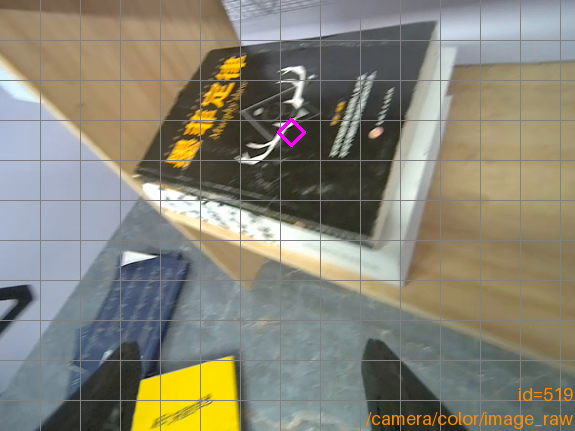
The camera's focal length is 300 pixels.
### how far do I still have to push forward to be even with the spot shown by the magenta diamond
5.6 in

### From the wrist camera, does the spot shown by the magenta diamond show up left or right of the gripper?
right

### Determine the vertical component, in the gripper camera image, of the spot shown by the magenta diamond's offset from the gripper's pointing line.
up 0.9 in

